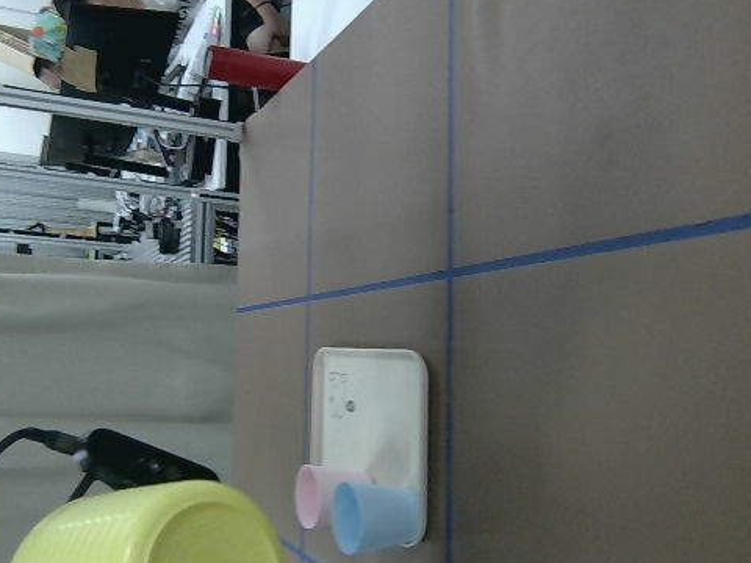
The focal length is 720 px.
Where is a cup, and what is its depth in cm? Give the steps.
Position in the image: (377, 516)
Opposite edges: (334, 518), (421, 518)
Apparent size = 421 − 334 = 87 px
Real size ≈ 9.7 cm
Depth = focal length × real size / apparent size = 720 × 9.7 / 87 = 80.3 cm
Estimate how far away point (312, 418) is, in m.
1.089
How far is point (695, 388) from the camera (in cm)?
49.1
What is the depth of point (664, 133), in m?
0.530
